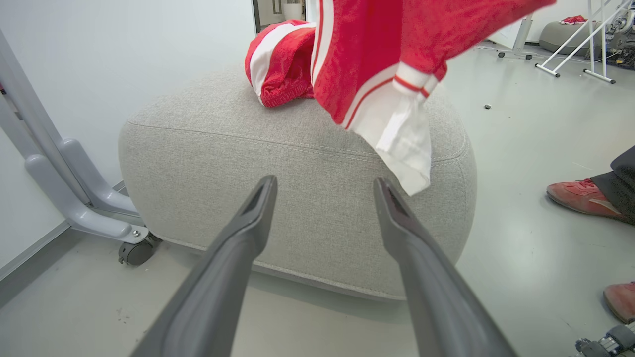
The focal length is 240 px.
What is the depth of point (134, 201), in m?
0.405
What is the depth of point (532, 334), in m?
0.394
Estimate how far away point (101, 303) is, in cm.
44.0
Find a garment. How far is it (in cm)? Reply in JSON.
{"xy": [417, 37], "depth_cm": 14.7}
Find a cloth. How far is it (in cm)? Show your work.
Pixel: (281, 46)
Edges: (277, 105), (280, 22)
Size in pixels = √((280 - 277)² + (105 - 22)²) = 83 px
Real size ≈ 9.9 cm
Depth = focal length · real size / size in pixels = 240 · 9.9 / 83 = 28.6 cm
